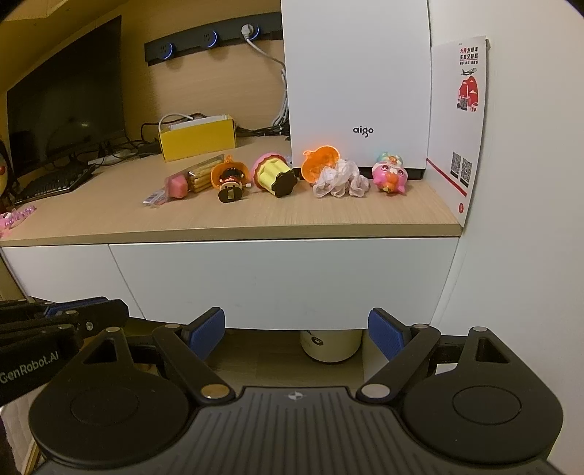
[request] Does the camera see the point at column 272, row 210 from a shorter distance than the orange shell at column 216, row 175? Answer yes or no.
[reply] Yes
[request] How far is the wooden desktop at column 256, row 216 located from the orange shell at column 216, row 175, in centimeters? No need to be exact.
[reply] 11
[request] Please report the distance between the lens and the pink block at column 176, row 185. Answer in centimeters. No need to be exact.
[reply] 36
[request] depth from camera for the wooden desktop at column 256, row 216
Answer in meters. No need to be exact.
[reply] 0.31
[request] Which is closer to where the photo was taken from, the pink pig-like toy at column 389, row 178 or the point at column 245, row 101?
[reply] pink pig-like toy at column 389, row 178
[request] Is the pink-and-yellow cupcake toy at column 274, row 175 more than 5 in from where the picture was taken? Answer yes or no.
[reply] Yes
